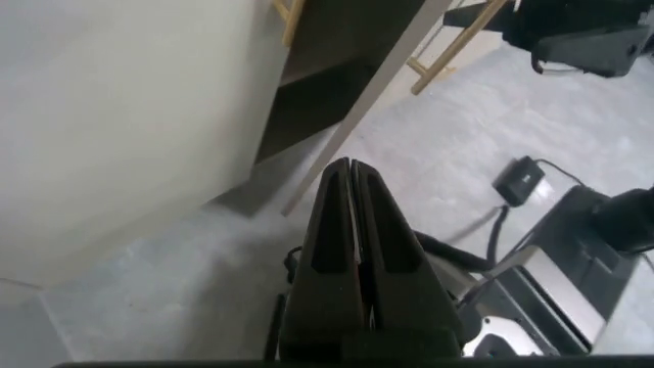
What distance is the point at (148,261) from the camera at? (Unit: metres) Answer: Estimated at 0.693 m.
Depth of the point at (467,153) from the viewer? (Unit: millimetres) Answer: It's roughly 1132 mm from the lens.
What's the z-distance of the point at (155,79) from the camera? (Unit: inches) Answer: I'd say 12.4 in.
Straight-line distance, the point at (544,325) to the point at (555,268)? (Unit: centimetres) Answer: approx 8.7 cm
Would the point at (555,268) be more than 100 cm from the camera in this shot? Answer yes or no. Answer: no
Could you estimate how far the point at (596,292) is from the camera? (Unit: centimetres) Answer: It's 49.6 cm away.
